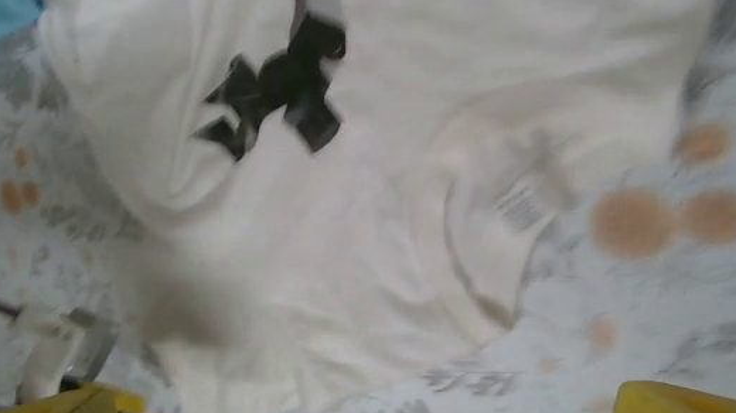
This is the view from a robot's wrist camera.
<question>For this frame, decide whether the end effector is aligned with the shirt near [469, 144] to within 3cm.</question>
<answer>no</answer>
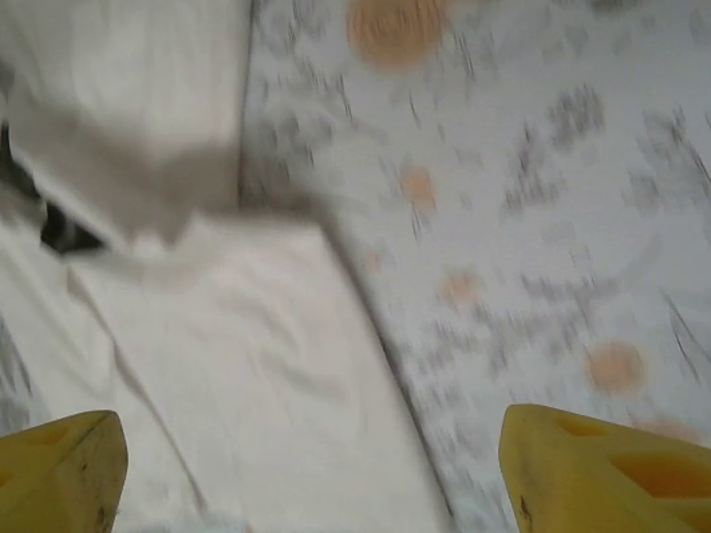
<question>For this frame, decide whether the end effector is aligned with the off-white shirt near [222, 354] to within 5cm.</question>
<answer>no</answer>
